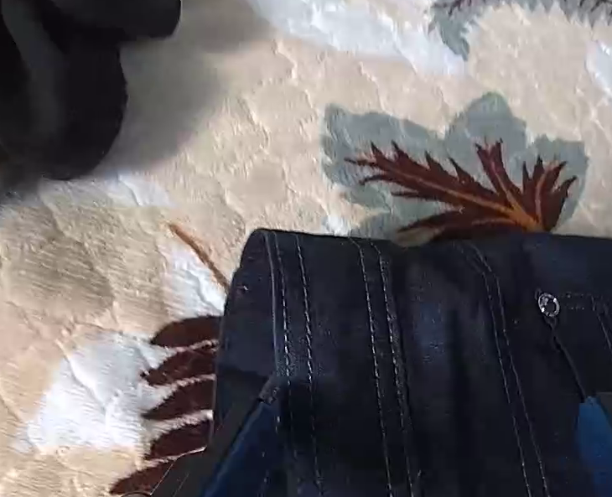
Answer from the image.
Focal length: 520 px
Looking at the surface at (203, 288) and the surface at (372, 47), what sits nearer the lens is the surface at (203, 288).
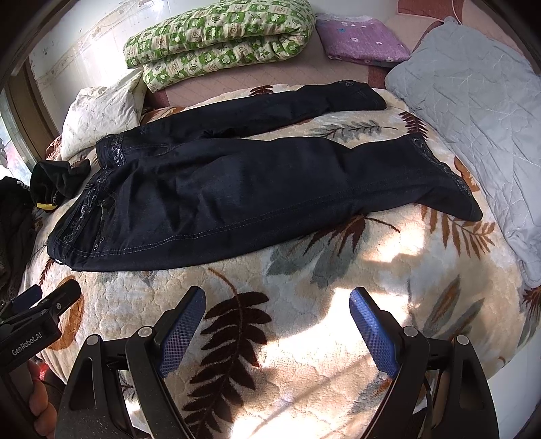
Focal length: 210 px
Looking at the surface at (259, 77) and the surface at (158, 293), what sits nearer the lens is the surface at (158, 293).
